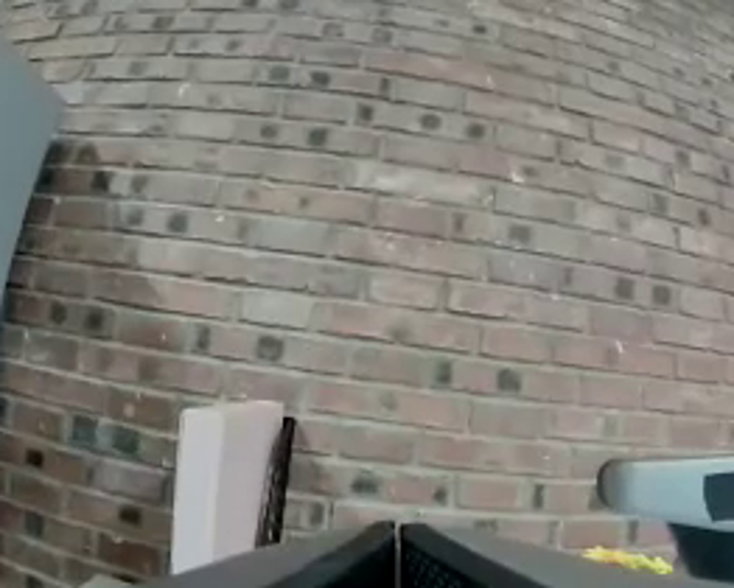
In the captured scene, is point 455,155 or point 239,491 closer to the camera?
point 239,491

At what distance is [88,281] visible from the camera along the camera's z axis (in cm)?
62.0

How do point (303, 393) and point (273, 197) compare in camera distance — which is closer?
point (303, 393)

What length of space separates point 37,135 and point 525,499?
94.9 centimetres

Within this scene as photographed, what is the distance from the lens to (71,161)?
66.0 centimetres

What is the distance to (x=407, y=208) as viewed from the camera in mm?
657

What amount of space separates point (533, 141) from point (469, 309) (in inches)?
12.90

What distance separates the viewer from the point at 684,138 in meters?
0.712

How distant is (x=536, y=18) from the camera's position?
75.0 centimetres

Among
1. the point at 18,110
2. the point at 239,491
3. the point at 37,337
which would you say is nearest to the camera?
the point at 239,491

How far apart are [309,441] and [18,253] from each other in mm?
599

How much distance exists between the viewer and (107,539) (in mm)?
541

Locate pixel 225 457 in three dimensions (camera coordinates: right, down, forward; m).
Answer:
(-0.129, 0.147, 0.356)

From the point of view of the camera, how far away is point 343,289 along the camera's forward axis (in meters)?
0.629

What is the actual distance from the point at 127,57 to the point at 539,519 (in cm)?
109.1

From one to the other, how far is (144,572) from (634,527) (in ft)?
2.600

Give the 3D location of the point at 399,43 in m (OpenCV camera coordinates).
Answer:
(0.056, -0.463, 0.721)

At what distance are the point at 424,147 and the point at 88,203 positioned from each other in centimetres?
57.3

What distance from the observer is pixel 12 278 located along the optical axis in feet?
2.020

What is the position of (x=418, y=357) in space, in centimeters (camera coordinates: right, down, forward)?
(7.6, 9.3, 61.3)

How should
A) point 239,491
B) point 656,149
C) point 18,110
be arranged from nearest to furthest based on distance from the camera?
point 239,491 < point 18,110 < point 656,149

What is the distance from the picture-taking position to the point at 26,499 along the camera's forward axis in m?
0.544

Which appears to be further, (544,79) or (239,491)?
(544,79)
